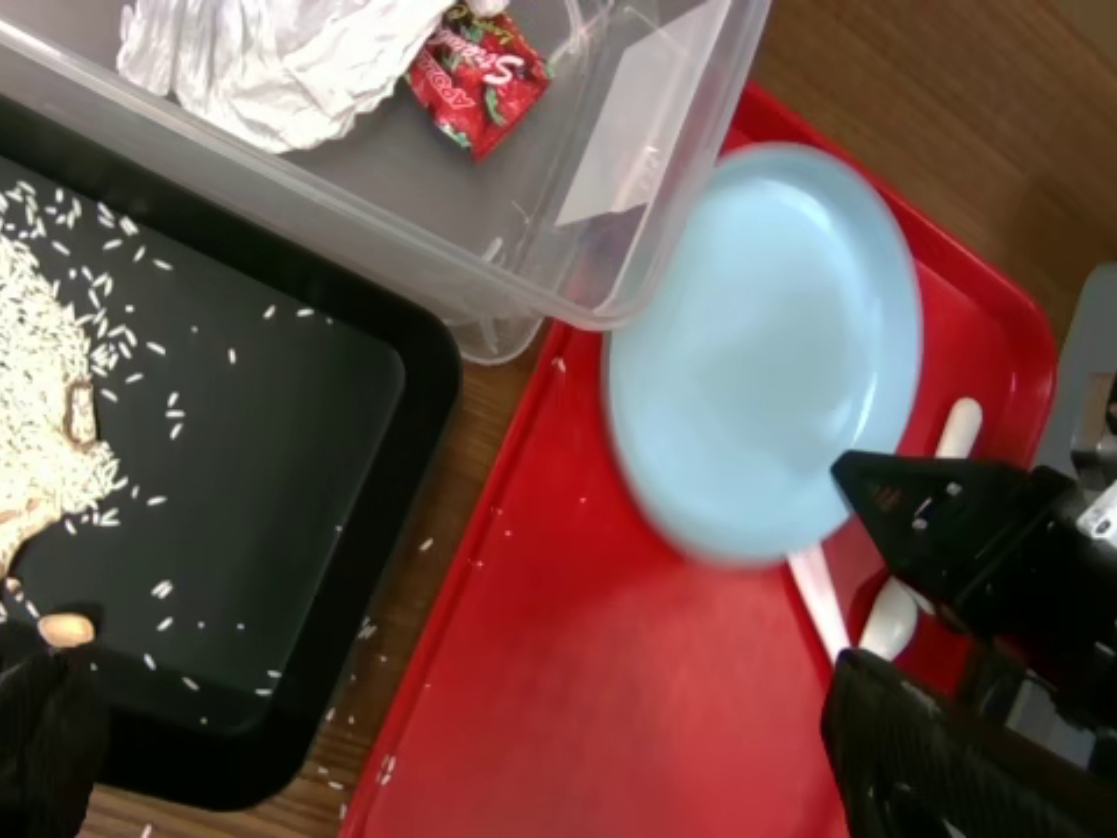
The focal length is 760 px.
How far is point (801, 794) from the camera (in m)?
0.389
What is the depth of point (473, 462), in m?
0.321
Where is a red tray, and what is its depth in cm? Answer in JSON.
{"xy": [606, 713], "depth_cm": 34.7}
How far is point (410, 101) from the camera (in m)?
0.301
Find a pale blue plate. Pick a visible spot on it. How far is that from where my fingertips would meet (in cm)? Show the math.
Where the fingertips would meet: pixel (458, 689), depth ~ 9.5 cm
Pale blue plate: pixel (759, 368), depth ~ 36.7 cm
Ahead = object depth - fingertip depth = 36.7 - 9.5 = 27.2 cm
Right of the fingertips ~ 14.4 cm
Down from the fingertips ~ -6.0 cm
Total distance = sqrt(ahead**2 + right**2 + down**2) = sqrt(27.2**2 + 14.4**2 + (-6.0)**2) = 31.4 cm
